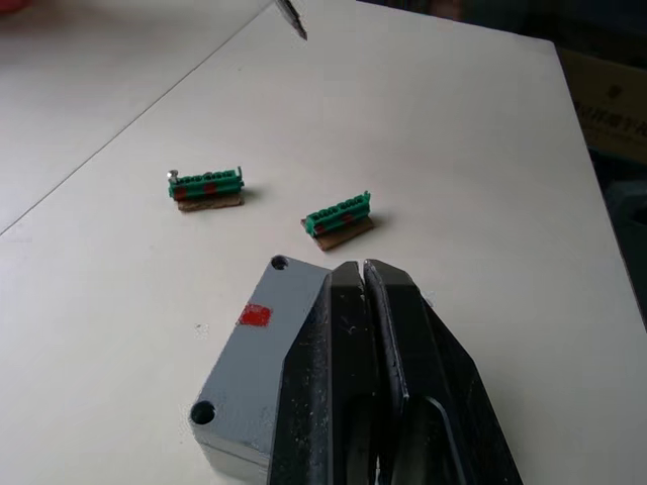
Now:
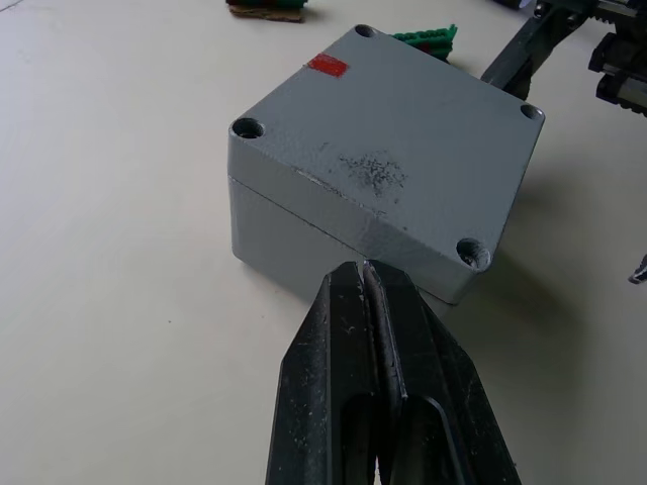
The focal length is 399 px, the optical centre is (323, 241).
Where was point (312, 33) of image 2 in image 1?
[252, 216]
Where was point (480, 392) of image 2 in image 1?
on the gripper
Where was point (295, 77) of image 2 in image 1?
[232, 337]
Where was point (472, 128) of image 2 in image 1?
hidden
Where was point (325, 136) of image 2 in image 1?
[259, 396]
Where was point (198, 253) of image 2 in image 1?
[175, 468]
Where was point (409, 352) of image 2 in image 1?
on the gripper
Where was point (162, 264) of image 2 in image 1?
out of view
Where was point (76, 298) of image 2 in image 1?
out of view
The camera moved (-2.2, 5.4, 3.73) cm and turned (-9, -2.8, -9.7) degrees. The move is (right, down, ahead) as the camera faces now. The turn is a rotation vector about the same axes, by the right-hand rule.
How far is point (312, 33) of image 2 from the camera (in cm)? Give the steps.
Match in image 1: (252, 216)
Lens distortion: small
With the camera's turn undone = (252, 216) rotated by (9, 2.8, 9.7) degrees = (281, 142)
Parallax in y = 142 - 33 = 109 px
Pixels from centre = 142 - 241 = -99 px
Depth = (focal length * move down - pixels from centre * move ahead) / parallax = (399 * 5.4 - (-99) * 3.73) / 109 = (2154.6 - (-369.27)) / 109 = 2523.87 / 109 = 23.2 cm
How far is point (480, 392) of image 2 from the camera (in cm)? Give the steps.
Match in image 1: it moves with the camera, so can't triangulate
Estimated depth ≈ 6.1 cm
